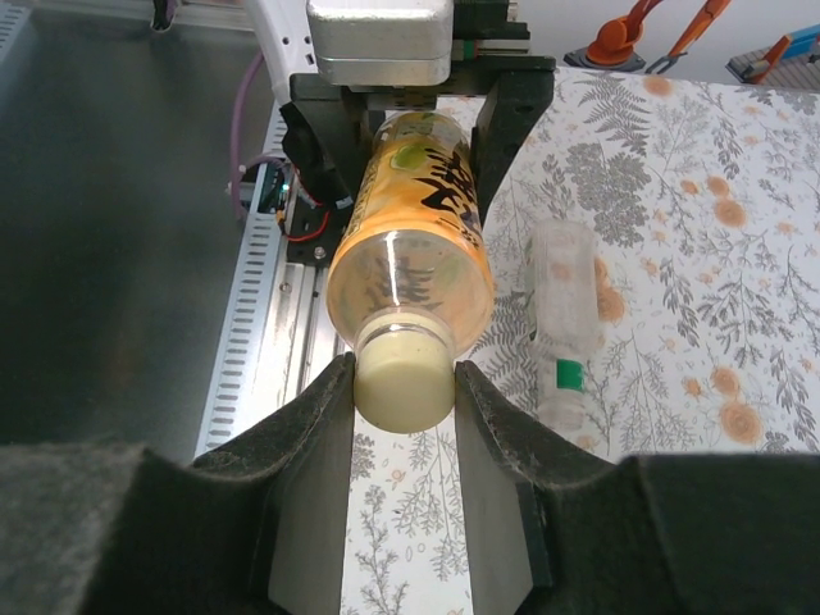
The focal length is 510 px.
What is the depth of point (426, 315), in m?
0.152
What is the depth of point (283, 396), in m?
0.468
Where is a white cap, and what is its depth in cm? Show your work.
Pixel: (405, 378)
Opposite edges: (404, 313), (404, 432)
Size in the image = 432 − 313 = 119 px
Actual size ≈ 3.5 cm
Distance = focal length × actual size / size in the image = 510 × 3.5 / 119 = 15.0 cm
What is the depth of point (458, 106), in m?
0.645
